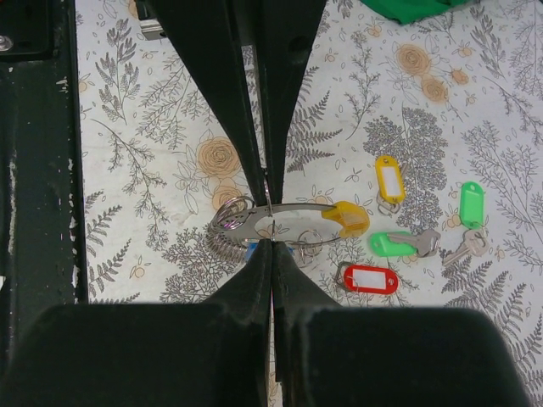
Input: How far does the bright green tag located at (472, 195) lie from the point of view of this shot (centimeters)?
Output: From where the picture was taken, the bright green tag located at (472, 195) is about 31.6 centimetres away.
Input: How far does the red tag located at (362, 279) lie from the point of view of this shot (centimeters)?
Output: From where the picture was taken, the red tag located at (362, 279) is about 27.8 centimetres away.
Input: How far does the yellow tag located at (391, 182) lie from the point of view of this shot (centimeters)?
Output: From where the picture was taken, the yellow tag located at (391, 182) is about 30.4 centimetres away.
Input: Would the yellow tag located at (391, 182) make it through a 0.9 centimetres-wide passage? (yes/no)
Output: no
Input: Teleop here, how wide is the red tag located at (362, 279) so I can set the jaws (centimeters)?
Output: Width-wise, the red tag located at (362, 279) comes in at 2.1 centimetres.
Input: How wide do my fingers need to spread to hold the bright green tag located at (472, 195) (centimeters)?
Output: The true width of the bright green tag located at (472, 195) is 2.4 centimetres.
